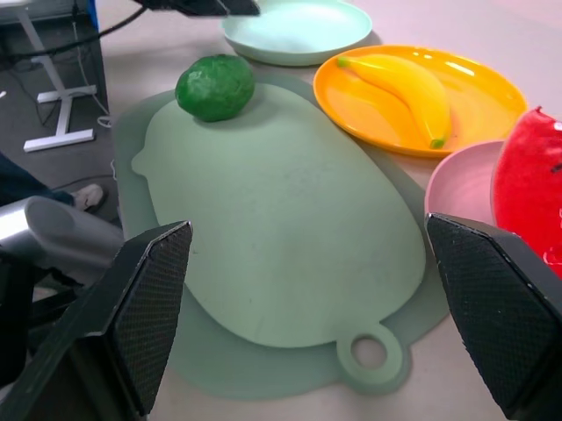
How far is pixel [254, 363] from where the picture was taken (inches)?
7.0 in.
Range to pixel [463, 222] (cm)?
8.7 cm.
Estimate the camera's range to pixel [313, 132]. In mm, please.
309 mm.
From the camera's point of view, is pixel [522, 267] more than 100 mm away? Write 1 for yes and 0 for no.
0
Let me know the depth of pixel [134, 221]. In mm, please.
247 mm.
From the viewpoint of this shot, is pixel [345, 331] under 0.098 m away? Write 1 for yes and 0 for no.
0
